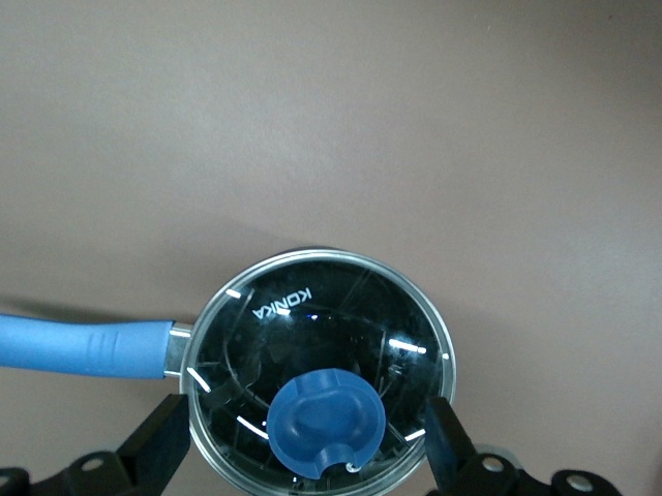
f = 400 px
Measured in 3D, the distance from the blue knob at (327, 422) to point (261, 219) is 17.3 cm.
Comparing point (362, 133) with the blue knob at (327, 422), the object at greater depth is point (362, 133).
The camera sees point (182, 334) at a depth of 25.5 cm.
The distance from the camera to point (498, 19) is 32.1 cm.
The depth of point (208, 102) is 31.0 cm.
